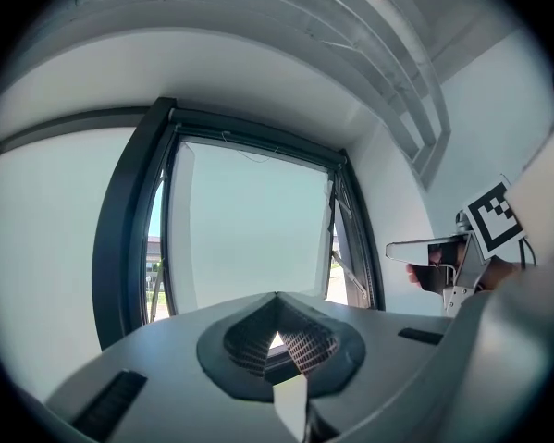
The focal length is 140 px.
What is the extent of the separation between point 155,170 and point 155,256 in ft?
0.992

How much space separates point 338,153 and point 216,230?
28.71 inches

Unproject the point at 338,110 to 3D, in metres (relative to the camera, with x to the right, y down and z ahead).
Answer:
(0.277, -0.499, 0.494)

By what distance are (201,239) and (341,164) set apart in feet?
2.618

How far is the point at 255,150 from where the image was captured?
565 millimetres

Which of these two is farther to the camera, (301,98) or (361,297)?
(361,297)

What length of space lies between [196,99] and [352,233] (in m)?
0.926

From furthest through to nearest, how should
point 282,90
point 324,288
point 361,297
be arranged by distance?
point 324,288
point 361,297
point 282,90

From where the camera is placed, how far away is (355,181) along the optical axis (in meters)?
0.686

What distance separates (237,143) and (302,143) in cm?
29.3

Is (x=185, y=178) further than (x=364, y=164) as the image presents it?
No

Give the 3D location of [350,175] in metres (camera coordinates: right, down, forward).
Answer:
(0.410, -0.259, 0.707)

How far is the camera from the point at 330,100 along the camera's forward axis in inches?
17.64

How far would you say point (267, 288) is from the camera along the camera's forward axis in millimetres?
646

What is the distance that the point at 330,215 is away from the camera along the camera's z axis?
768 millimetres

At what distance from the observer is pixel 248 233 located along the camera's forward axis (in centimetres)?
60.2

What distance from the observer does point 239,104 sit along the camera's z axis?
1.469 ft

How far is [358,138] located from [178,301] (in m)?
1.204

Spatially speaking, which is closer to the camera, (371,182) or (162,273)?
(162,273)

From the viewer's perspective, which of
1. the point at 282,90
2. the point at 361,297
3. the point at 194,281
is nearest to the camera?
the point at 282,90

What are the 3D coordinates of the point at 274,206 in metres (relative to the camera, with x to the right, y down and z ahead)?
(-0.013, -0.070, 0.651)

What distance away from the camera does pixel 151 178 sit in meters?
0.303

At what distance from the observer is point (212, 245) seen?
1.763 feet
